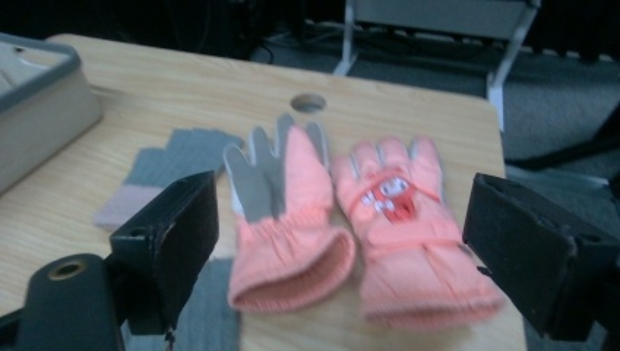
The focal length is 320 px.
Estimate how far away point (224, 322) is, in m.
0.235
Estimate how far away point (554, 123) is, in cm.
135.3
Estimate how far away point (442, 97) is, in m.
0.451
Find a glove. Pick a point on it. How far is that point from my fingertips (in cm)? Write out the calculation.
Where the fingertips would meet: pixel (334, 193), depth: about 11.2 cm
Glove: pixel (427, 291), depth: about 20.2 cm
Forward = object depth - fingertip depth = 20.2 - 11.2 = 9.0 cm
Right of the fingertips: about 6.6 cm
Down from the fingertips: about 6.8 cm
Distance = sqrt(forward^2 + right^2 + down^2) = sqrt(9.0^2 + 6.6^2 + 6.8^2) = 13.1 cm
